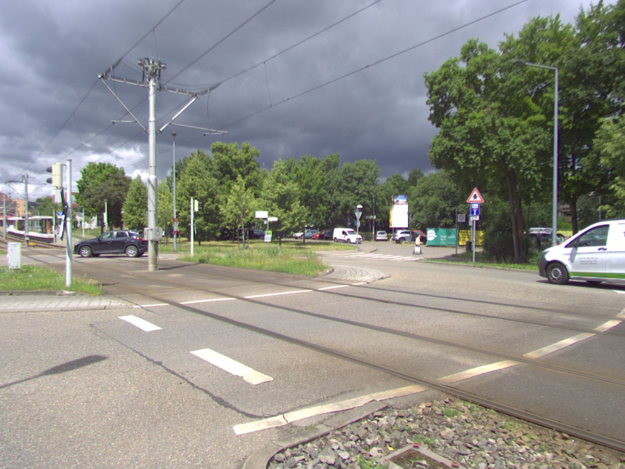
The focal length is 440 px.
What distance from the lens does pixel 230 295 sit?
9.66 meters

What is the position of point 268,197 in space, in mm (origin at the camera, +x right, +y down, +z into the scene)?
(-4348, -3548, 43120)

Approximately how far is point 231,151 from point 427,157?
37752 millimetres

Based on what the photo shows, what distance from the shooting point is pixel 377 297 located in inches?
373

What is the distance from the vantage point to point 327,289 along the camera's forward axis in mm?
10756

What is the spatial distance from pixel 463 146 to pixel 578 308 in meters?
17.7

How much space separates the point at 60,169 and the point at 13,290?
3.01 meters

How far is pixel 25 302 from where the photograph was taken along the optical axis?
28.2 feet

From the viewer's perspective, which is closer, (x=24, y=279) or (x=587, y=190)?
(x=24, y=279)

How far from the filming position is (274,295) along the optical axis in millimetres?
9584

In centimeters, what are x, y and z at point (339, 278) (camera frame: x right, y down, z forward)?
(80, 131, 1342)

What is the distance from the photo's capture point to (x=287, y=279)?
12770 millimetres

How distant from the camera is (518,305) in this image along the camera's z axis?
819 centimetres

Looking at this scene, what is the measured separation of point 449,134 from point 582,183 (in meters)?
7.24

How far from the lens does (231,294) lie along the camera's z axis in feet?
32.5

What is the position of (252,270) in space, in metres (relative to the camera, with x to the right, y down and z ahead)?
(-2.28, 1.31, 16.56)

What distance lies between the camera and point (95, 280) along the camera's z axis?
13.1m

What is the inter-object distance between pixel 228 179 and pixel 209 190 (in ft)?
39.6

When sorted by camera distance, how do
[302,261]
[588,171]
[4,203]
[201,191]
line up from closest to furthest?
[302,261] → [588,171] → [201,191] → [4,203]

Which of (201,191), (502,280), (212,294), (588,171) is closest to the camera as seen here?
(212,294)

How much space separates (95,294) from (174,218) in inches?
1097

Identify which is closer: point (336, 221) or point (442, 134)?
point (442, 134)

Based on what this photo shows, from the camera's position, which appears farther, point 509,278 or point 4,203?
point 4,203
